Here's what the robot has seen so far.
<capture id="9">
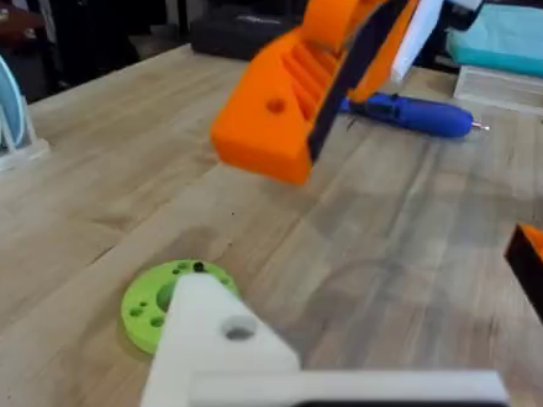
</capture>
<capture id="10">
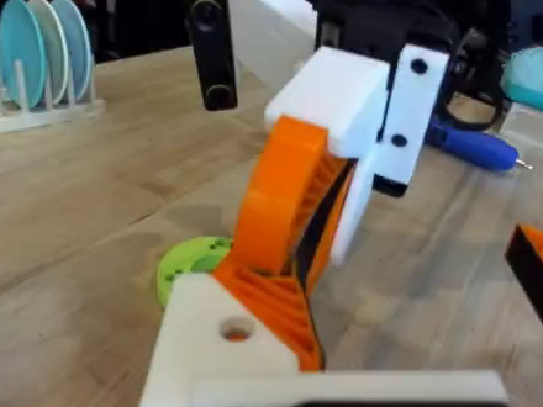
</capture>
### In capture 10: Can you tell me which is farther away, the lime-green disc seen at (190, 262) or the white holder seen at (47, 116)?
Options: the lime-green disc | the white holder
the white holder

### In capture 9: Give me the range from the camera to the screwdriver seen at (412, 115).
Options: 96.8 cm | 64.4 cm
64.4 cm

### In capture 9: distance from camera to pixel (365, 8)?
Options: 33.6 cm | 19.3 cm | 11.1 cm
19.3 cm

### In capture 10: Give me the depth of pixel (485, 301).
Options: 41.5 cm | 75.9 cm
41.5 cm

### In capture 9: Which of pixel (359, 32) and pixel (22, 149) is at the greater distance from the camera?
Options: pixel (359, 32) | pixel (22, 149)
pixel (22, 149)

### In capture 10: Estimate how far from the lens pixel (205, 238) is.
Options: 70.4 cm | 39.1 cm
39.1 cm

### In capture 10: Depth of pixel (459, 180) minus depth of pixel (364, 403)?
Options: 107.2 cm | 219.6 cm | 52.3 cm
52.3 cm

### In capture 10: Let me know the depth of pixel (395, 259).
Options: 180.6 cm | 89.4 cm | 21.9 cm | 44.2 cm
44.2 cm

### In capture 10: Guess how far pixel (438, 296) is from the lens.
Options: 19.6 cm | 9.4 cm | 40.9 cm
40.9 cm

